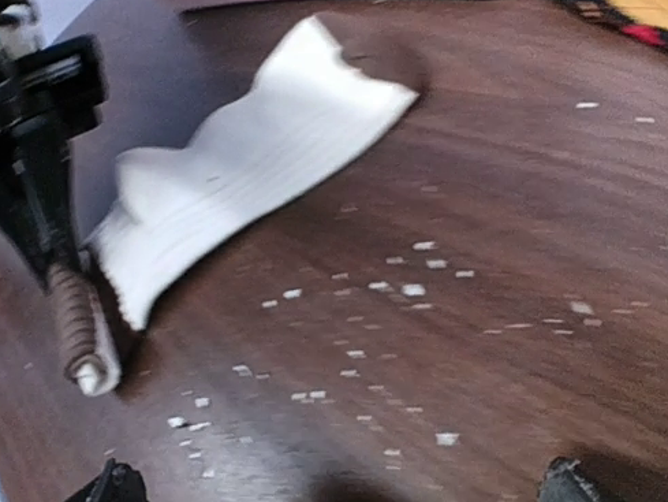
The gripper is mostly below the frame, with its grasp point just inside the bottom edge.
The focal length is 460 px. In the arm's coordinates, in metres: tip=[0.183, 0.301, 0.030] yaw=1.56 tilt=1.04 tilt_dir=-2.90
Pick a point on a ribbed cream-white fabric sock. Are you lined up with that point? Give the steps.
Ribbed cream-white fabric sock: at (247, 157)
Going straight down, the gripper lands at: (375, 498)
Error right in the image: about -0.046 m
Error up in the image: about 0.131 m
Image right, in the arm's axes = (cos(yaw), sin(yaw)) = (cos(1.56), sin(1.56)) = (0.011, 1.000)
Image up, in the arm's axes = (-sin(yaw), cos(yaw)) = (-1.000, 0.011)
Move = error right * image right + error up * image up = -0.046 * (0.011, 1.000) + 0.131 * (-1.000, 0.011) = (-0.132, -0.045) m
Goal = tip + move = (0.183, 0.301) + (-0.132, -0.045) = (0.051, 0.256) m
Distance to move = sqrt((-0.132)^2 + (-0.045)^2) = 0.139 m
Lined up (within 0.02 m)? 0.139 >= 0.02, so no
